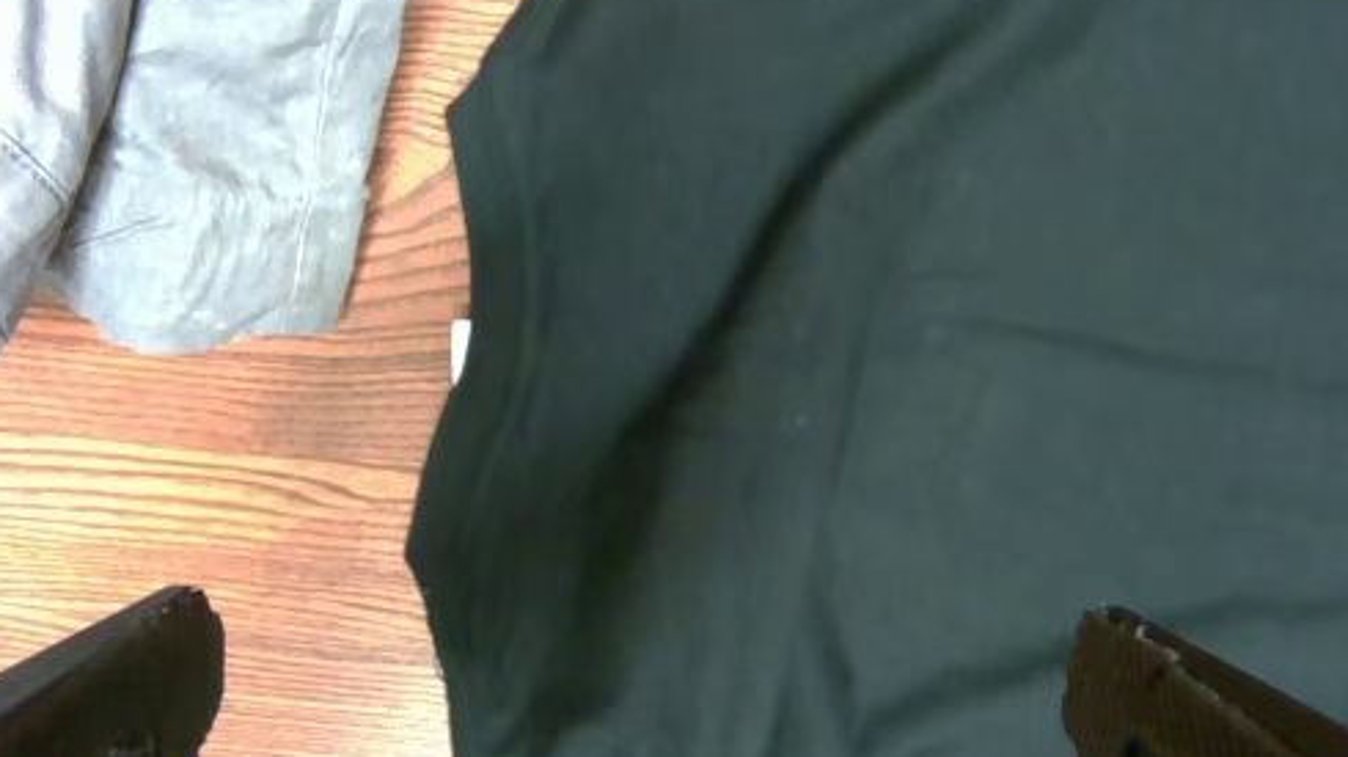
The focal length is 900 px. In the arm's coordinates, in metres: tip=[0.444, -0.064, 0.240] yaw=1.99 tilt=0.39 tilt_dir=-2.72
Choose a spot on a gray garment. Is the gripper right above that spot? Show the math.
Gray garment: pixel (86, 4)
Going straight down, the gripper lands at: (646, 373)
Offset right in the picture ~ -0.143 m
Offset up in the picture ~ 0.106 m
Picture right, in the arm's axes = (cos(yaw), sin(yaw)) = (cos(1.99), sin(1.99)) = (-0.407, 0.913)
Picture up, in the arm's axes = (-sin(yaw), cos(yaw)) = (-0.913, -0.407)
Move = offset right * picture right + offset up * picture up = -0.143 * (-0.407, 0.913) + 0.106 * (-0.913, -0.407) = (-0.039, -0.174) m
Goal = tip + move = (0.444, -0.064) + (-0.039, -0.174) = (0.405, -0.238) m
Distance to move = sqrt((-0.039)**2 + (-0.174)**2) = 0.178 m
Lined up (within 0.02 m)? 0.178 >= 0.02, so no
